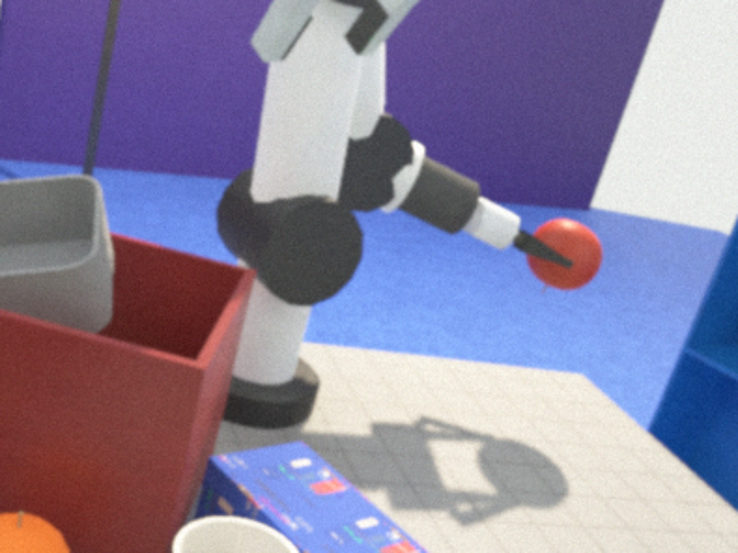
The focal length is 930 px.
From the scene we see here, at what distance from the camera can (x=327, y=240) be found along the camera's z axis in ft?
2.644

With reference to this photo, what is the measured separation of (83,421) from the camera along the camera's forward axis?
0.551 metres

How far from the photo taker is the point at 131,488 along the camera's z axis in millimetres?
564

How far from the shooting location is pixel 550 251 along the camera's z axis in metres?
0.963

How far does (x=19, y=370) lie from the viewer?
1.781ft

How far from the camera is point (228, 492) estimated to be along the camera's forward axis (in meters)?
0.607

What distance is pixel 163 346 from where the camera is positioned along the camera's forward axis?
2.439 feet

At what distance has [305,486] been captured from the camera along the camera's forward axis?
0.623 metres
